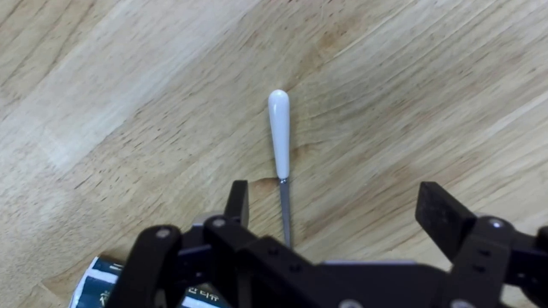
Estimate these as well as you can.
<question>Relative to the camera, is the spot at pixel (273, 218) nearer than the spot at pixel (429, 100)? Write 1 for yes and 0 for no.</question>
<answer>0</answer>
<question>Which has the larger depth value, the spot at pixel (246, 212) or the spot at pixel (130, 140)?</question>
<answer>spot at pixel (130, 140)</answer>
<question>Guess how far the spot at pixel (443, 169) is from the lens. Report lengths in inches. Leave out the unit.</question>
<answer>8.8</answer>
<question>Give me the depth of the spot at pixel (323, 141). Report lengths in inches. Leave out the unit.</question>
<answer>8.5</answer>
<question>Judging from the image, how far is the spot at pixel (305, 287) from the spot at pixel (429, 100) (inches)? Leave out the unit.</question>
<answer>6.8</answer>
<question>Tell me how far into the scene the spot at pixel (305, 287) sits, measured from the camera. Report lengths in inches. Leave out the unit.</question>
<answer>3.0</answer>
